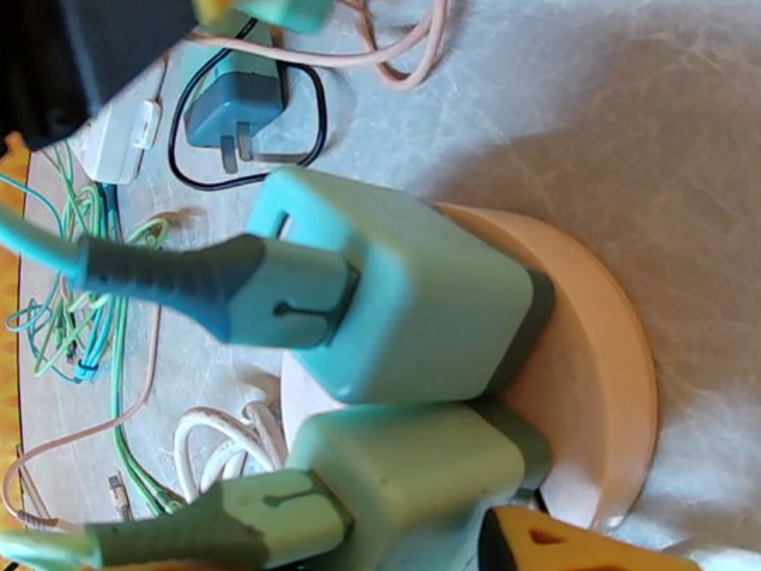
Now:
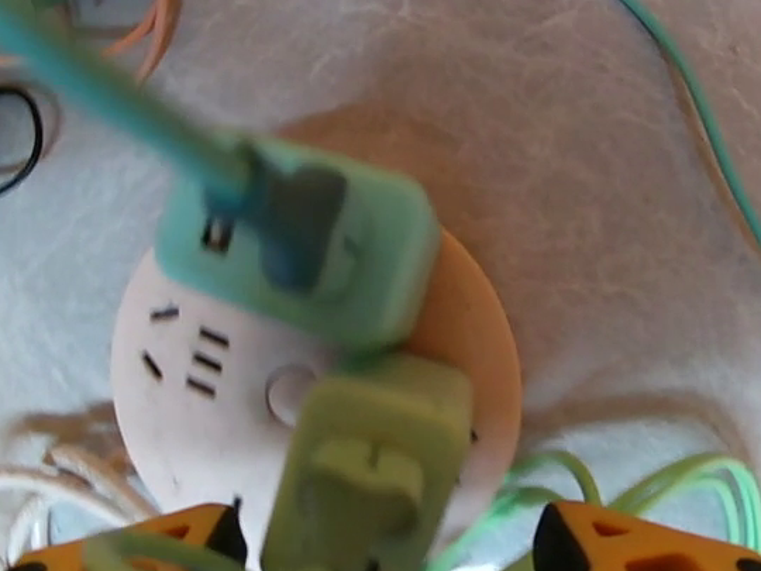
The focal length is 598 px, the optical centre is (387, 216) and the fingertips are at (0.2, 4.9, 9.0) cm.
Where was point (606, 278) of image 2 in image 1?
out of view
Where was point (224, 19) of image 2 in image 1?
[511, 27]
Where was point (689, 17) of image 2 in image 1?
out of view
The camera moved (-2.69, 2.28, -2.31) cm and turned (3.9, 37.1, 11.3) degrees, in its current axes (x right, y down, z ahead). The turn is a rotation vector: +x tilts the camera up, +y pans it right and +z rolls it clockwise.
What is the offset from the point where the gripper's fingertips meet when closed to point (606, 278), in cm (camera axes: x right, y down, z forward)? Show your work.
Same point in image 1: out of view, so can't triangulate
Estimated depth ≈ 14.8 cm
Right of the camera ≈ 5.8 cm
Down from the camera ≈ 1.6 cm
From the fingertips = (right, down, depth) − fingertips = (5.8, 1.6, 14.8) − (0.2, 4.9, 9.0) = (5.6, -3.3, 5.8) cm
Between the fingers? no
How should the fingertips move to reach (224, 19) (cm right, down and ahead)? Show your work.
Same point in image 1: (511, 27)
Lens distortion: too large to triangulate
Estimated depth ≈ 16.7 cm
Right of the camera ≈ -4.9 cm
Down from the camera ≈ -5.9 cm
From the fingertips = (right, down, depth) − fingertips = (-4.9, -5.9, 16.7) − (0.2, 4.9, 9.0) = (-5.1, -10.8, 7.7) cm
Between the fingers? no
